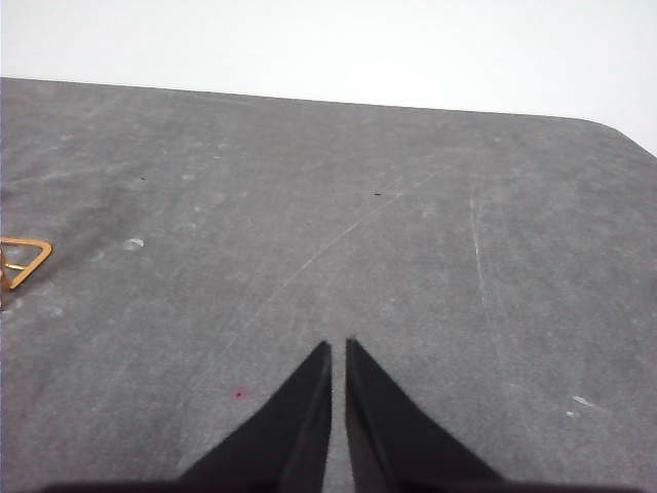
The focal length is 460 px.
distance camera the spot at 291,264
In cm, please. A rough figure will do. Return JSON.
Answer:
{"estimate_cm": 35}
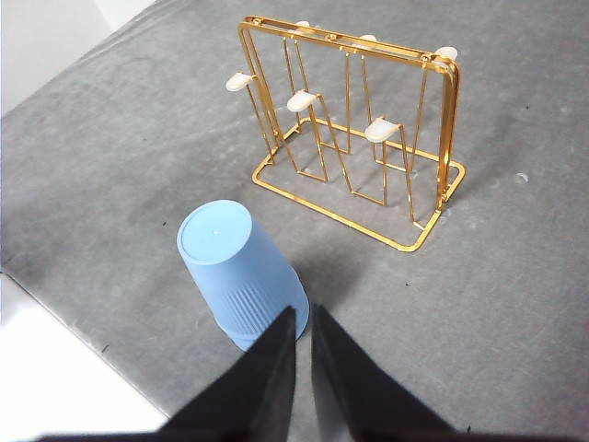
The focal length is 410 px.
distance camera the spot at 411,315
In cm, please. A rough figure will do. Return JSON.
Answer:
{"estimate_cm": 38}
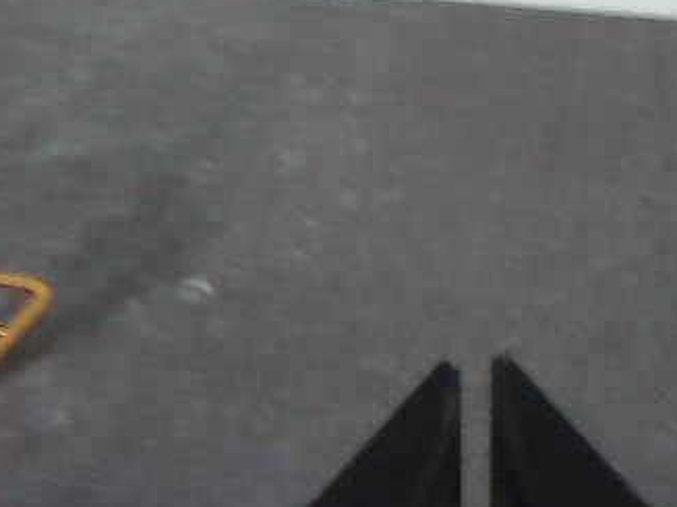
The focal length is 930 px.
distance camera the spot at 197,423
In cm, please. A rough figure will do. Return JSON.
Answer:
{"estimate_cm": 34}
